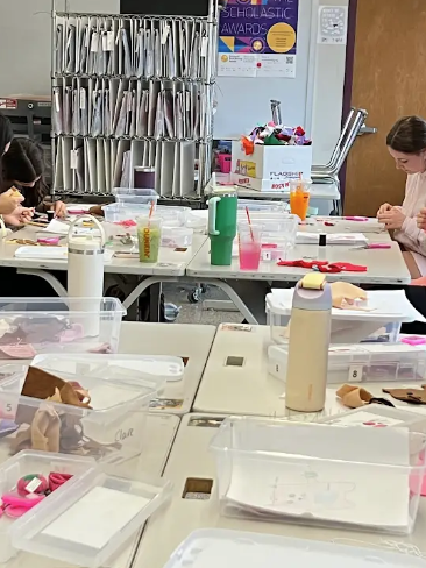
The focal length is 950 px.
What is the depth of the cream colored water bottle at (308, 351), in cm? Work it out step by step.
Edge pixels: (313, 272), (305, 412)
True size ≈ 26.3 cm
Apparent size = √((313 - 305)² + (412 - 272)²) = 140 px
Distance from the camera = focal length · true size / apparent size = 950 · 26.3 / 140 = 178.5 cm
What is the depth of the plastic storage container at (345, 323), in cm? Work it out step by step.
Edge pixels: (267, 317), (424, 318)
True size ≈ 35.5 cm
Apparent size = √((424 - 267)² + (318 - 317)²) = 157 px
Distance from the camera = focal length · true size / apparent size = 950 · 35.5 / 157 = 214.8 cm
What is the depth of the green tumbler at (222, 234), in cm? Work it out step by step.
Edge pixels: (222, 195), (222, 265)
True size ≈ 25.1 cm
Apparent size = 265 - 195 = 70 px
Distance from the camera = focal length · true size / apparent size = 950 · 25.1 / 70 = 340.6 cm
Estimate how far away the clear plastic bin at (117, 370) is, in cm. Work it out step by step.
Edge pixels: (31, 364), (184, 370)
True size ≈ 30.8 cm
Apparent size = √((184 - 31)² + (370 - 364)²) = 153 px
Distance from the camera = focal length · true size / apparent size = 950 · 30.8 / 153 = 191.2 cm
